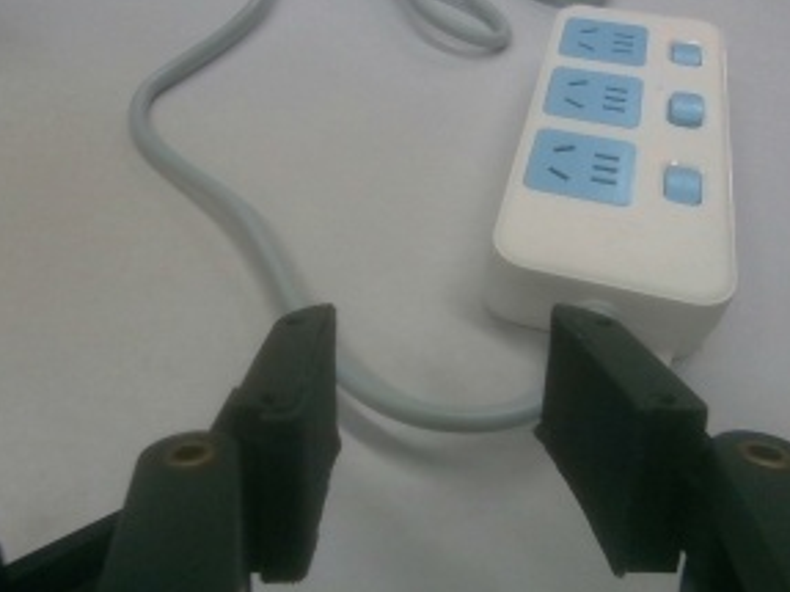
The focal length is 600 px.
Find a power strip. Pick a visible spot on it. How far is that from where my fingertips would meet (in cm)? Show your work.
Where the fingertips would meet: at (437, 345), depth ≈ 11.2 cm
Power strip: at (615, 221), depth ≈ 18.3 cm
Forward = object depth − fingertip depth = 18.3 − 11.2 = 7.1 cm
Right of the fingertips ≈ 6.0 cm
Down from the fingertips ≈ -3.4 cm
Distance = √(forward² + right² + down²) = √(7.1² + 6.0² + (-3.4)²) = 9.9 cm
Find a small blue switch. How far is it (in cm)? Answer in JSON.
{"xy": [681, 180], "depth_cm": 19.4}
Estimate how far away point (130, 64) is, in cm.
29.3
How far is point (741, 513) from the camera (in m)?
0.06
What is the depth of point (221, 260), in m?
0.22
